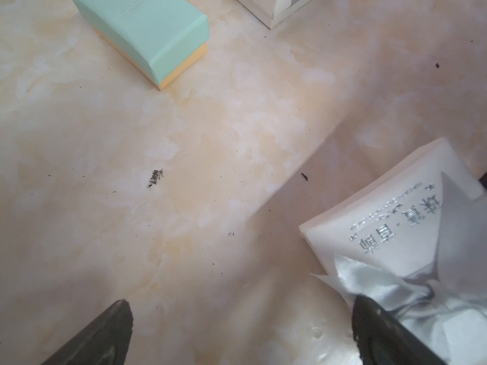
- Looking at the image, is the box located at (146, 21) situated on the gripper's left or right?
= left
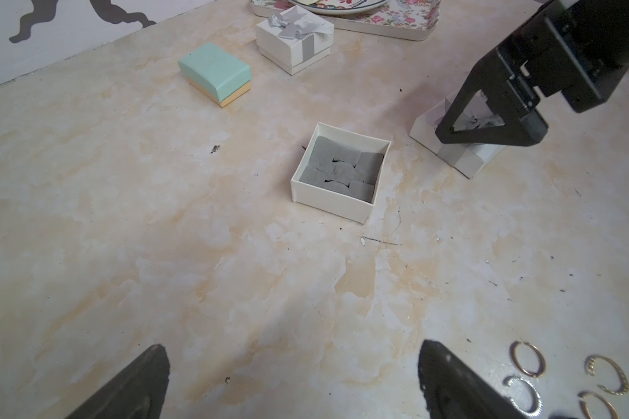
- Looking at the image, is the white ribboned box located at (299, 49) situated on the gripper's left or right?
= right
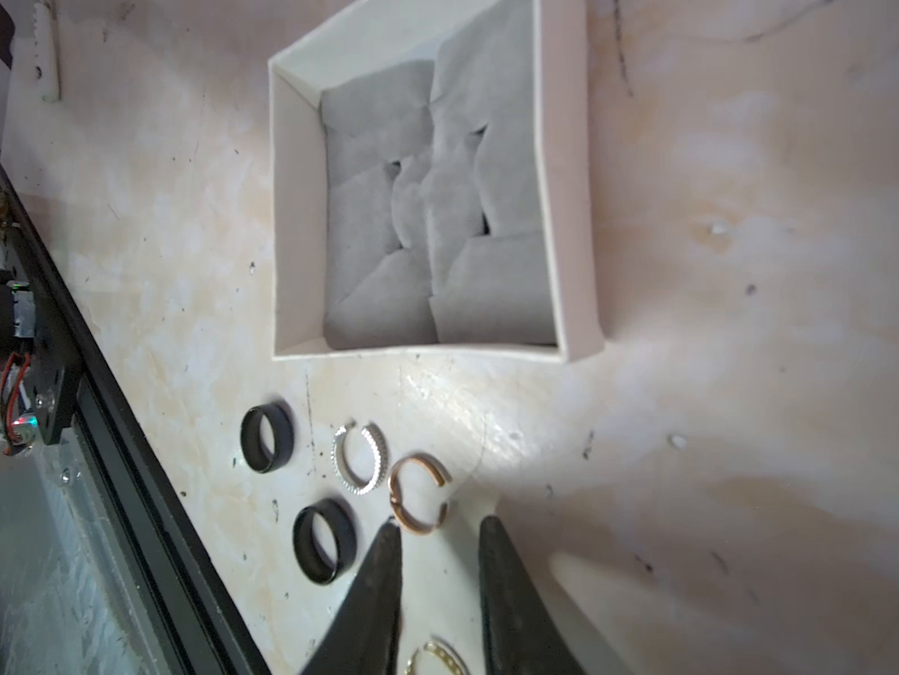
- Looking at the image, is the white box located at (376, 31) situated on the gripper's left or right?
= left
